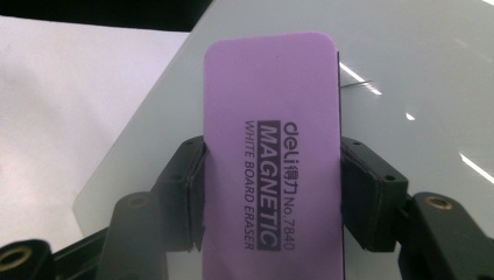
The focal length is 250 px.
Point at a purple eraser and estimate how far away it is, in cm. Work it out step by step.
Position in the image: (273, 240)
Opposite edges: (207, 156), (339, 156)
Apparent size = 339 - 207 = 132 px
Actual size ≈ 4.6 cm
Depth = focal length · actual size / apparent size = 250 · 4.6 / 132 = 8.7 cm
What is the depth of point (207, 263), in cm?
8.7
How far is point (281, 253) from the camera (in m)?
0.084
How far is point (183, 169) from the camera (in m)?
0.076
